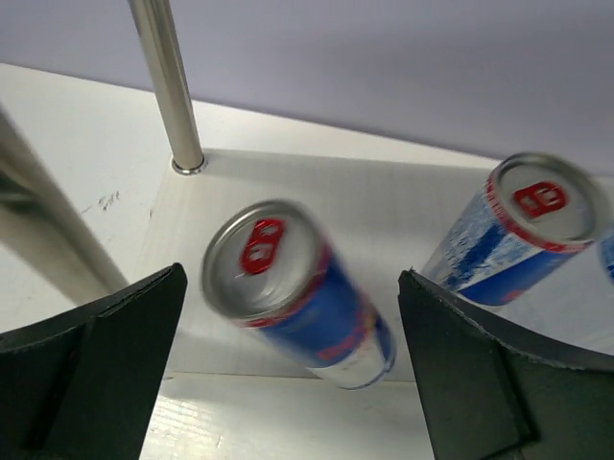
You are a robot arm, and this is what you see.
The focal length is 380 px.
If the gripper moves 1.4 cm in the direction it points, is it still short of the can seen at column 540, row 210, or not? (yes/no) Yes.
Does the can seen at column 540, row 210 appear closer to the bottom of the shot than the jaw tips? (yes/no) No.
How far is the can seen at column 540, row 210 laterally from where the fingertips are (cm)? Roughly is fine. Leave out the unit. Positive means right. 11
